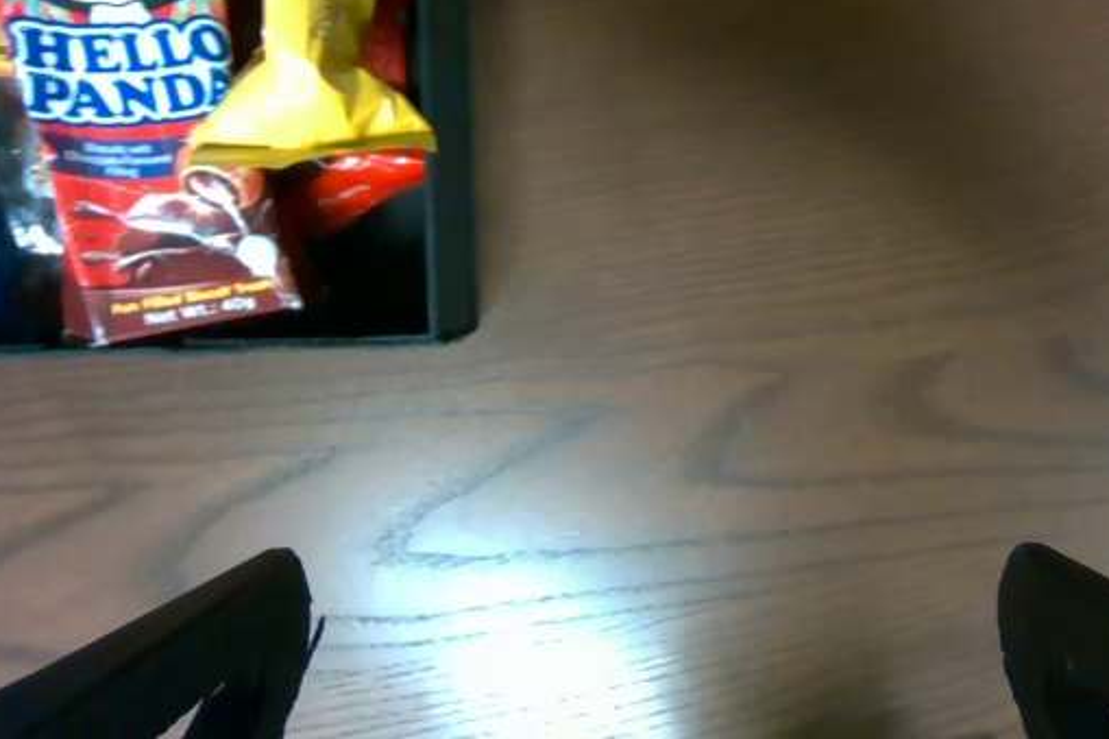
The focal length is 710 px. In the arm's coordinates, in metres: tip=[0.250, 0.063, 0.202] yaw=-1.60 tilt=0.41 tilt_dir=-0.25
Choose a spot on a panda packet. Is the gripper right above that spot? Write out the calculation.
Panda packet: at (177, 267)
Where the gripper would land: (596, 409)
Gap right in the picture: about -0.129 m
Gap up in the picture: about 0.053 m
Picture right, in the arm's axes = (cos(yaw), sin(yaw)) = (cos(-1.60), sin(-1.60)) = (-0.029, -1.000)
Picture up, in the arm's axes = (-sin(yaw), cos(yaw)) = (1.000, -0.029)
Move = gap right * picture right + gap up * picture up = -0.129 * (-0.029, -1.000) + 0.053 * (1.000, -0.029) = (0.057, 0.127) m
Goal = tip + move = (0.250, 0.063) + (0.057, 0.127) = (0.307, 0.190) m
Distance to move = sqrt(0.057^2 + 0.127^2) = 0.139 m
Lined up (within 0.02 m)? 0.139 >= 0.02, so no
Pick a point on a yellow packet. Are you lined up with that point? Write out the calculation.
Yellow packet: at (308, 107)
Where the gripper would land: (596, 409)
Gap right in the picture: about -0.083 m
Gap up in the picture: about 0.096 m
Picture right, in the arm's axes = (cos(yaw), sin(yaw)) = (cos(-1.60), sin(-1.60)) = (-0.029, -1.000)
Picture up, in the arm's axes = (-sin(yaw), cos(yaw)) = (1.000, -0.029)
Move = gap right * picture right + gap up * picture up = -0.083 * (-0.029, -1.000) + 0.096 * (1.000, -0.029) = (0.098, 0.080) m
Goal = tip + move = (0.250, 0.063) + (0.098, 0.080) = (0.348, 0.143) m
Distance to move = sqrt(0.098^2 + 0.080^2) = 0.127 m
Lined up (within 0.02 m)? 0.127 >= 0.02, so no
